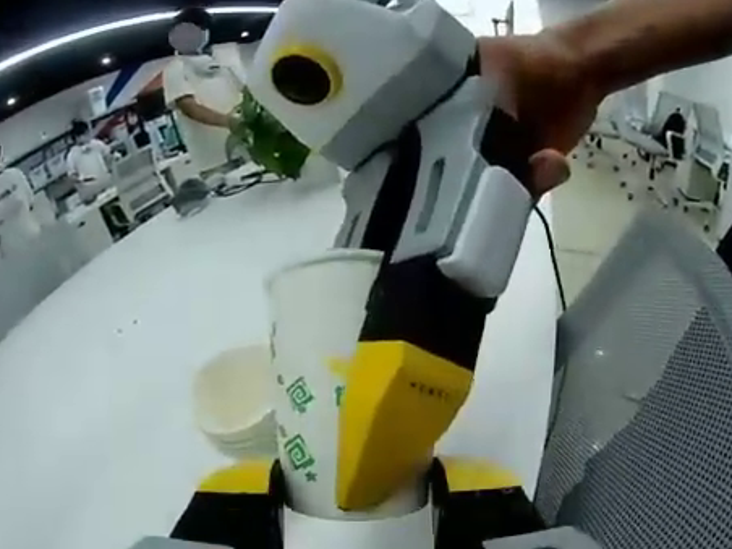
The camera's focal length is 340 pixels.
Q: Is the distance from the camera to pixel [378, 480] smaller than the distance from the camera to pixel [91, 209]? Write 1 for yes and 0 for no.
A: 1
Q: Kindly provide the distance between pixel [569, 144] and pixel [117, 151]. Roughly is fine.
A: 492 cm
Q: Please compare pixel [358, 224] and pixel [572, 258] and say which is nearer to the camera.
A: Pixel [358, 224]
